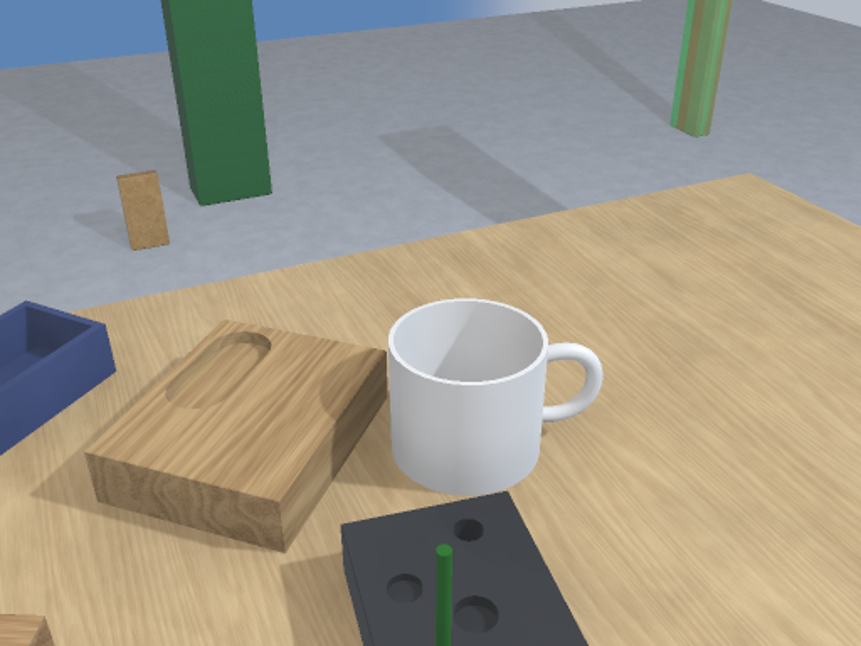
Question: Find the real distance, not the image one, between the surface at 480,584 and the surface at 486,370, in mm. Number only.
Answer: 181

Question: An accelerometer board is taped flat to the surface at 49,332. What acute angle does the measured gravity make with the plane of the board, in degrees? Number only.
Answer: 0

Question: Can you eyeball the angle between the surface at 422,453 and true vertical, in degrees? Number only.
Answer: 0

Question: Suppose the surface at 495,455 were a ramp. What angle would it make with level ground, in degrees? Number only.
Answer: 90

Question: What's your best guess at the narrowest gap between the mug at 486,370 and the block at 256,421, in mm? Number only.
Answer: 18

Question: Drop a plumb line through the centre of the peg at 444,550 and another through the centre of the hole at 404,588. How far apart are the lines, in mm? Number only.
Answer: 44

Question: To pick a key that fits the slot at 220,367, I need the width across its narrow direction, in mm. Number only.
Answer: 41

